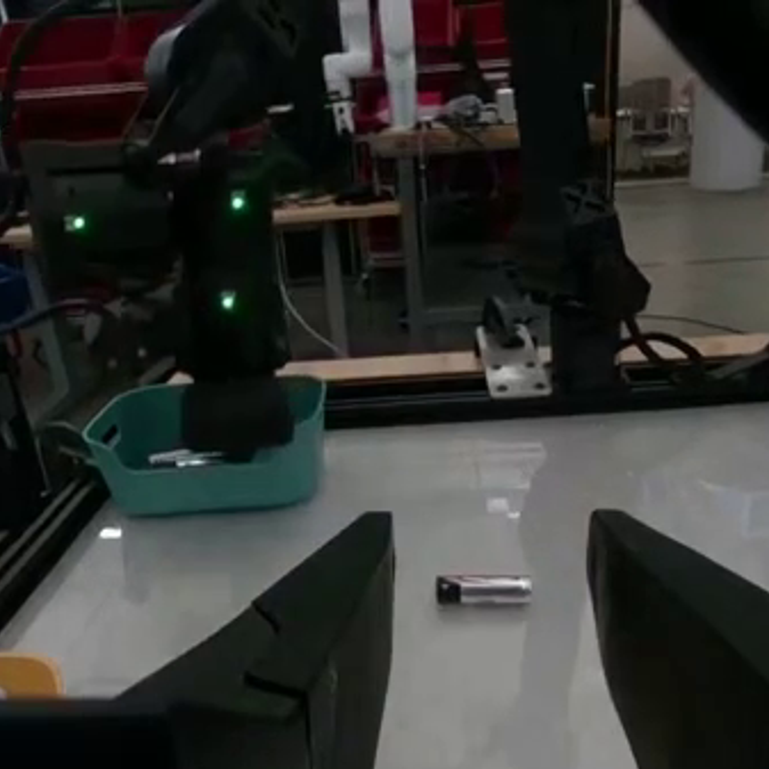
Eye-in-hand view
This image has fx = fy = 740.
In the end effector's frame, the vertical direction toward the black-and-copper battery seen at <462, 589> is down.
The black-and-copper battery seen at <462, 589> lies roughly 28 centimeters from the fingertips.
